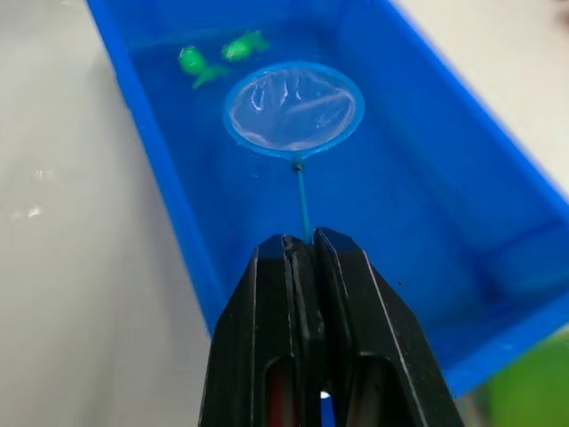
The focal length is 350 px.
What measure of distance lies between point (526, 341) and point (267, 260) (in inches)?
5.05

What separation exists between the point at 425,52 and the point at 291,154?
0.12 m

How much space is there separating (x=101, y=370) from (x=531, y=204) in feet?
0.78

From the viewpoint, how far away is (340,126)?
180mm

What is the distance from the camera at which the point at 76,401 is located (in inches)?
6.52

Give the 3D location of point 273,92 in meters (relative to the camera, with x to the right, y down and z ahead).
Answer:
(-0.006, -0.065, 0.190)

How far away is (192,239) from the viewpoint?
0.14 m

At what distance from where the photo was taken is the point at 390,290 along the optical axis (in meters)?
0.07

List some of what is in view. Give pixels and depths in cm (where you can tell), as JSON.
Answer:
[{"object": "net", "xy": [292, 107]}, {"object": "fish", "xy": [192, 63], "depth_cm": 24.7}]

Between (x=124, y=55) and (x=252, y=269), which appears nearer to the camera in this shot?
(x=252, y=269)

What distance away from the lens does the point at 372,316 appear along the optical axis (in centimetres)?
6.1

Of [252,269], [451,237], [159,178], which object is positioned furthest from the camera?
[451,237]

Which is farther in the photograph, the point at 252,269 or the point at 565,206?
the point at 565,206

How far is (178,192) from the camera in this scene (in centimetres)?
15.7

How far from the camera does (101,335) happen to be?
0.584ft

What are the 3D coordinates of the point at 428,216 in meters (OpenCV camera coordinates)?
(0.094, 0.004, 0.225)

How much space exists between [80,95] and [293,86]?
0.523 ft

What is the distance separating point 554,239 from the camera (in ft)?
0.57
